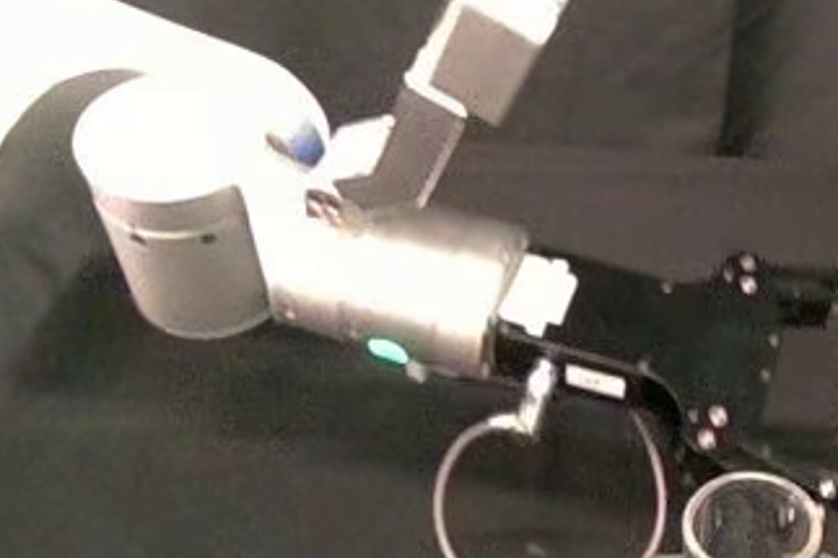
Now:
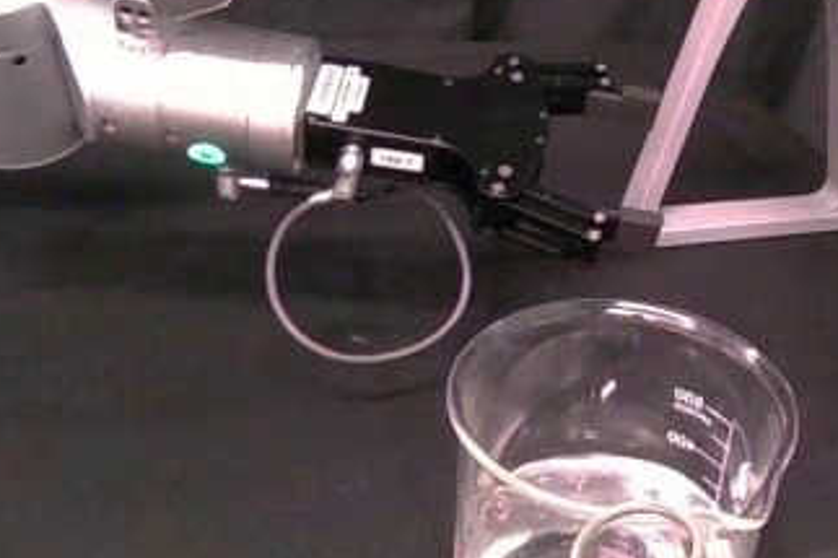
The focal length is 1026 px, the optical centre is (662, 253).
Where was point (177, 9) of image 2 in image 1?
[370, 202]
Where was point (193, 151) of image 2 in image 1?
[374, 346]
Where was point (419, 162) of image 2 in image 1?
[620, 387]
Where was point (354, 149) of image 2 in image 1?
[547, 366]
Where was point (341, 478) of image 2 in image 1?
out of view
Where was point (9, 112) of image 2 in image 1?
[193, 287]
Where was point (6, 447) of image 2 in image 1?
out of view
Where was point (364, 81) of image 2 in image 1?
[571, 282]
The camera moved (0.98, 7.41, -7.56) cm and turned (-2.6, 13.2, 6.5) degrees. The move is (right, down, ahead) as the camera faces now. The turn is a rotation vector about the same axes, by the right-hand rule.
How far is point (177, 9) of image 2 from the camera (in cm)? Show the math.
In image 1: (370, 202)
Lens distortion: small
Corrected for the turn = (370, 202) rotated by (2.6, -13.2, -6.5) degrees = (83, 199)
Disparity in y = 199 − 9 = 190 px
Pixels from centre = 199 − 253 = -54 px
Depth = (focal length × move down − pixels from centre × move ahead) ÷ disparity = (1026 × 7.41 − (-54) × (-7.56)) ÷ 190 = (7602.66 − 408.24) ÷ 190 = 7194.42 ÷ 190 = 37.9 cm
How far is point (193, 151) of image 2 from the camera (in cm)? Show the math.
In image 1: (374, 346)
Lens distortion: small
Corrected for the turn = (374, 346) rotated by (2.6, -13.2, -6.5) degrees = (110, 355)
Disparity in y = 355 − 151 = 204 px
Pixels from centre = 355 − 253 = 102 px
Depth = (focal length × move down − pixels from centre × move ahead) ÷ disparity = (1026 × 7.41 − 102 × (-7.56)) ÷ 204 = (7602.66 − (-771.12)) ÷ 204 = 8373.78 ÷ 204 = 41.0 cm
